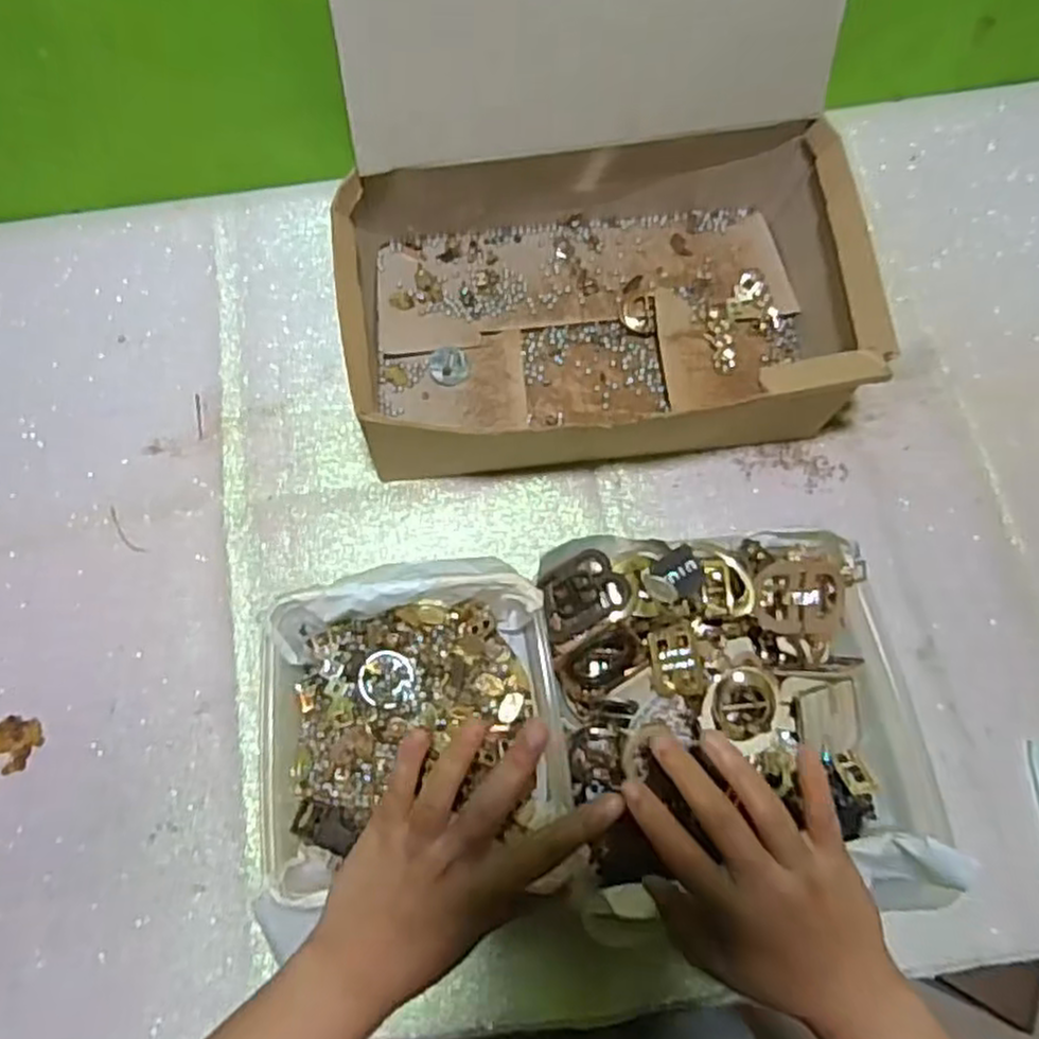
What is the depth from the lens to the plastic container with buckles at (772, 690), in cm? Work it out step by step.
Edges: (543, 558), (967, 888)
Real span across the view ≈ 30.2 cm
Apparent span = √((967 - 543)² + (888 - 558)²) = 537 px
Focal length ≈ 780 px
Depth = focal length × real span / apparent span = 780 × 30.2 / 537 = 43.9 cm
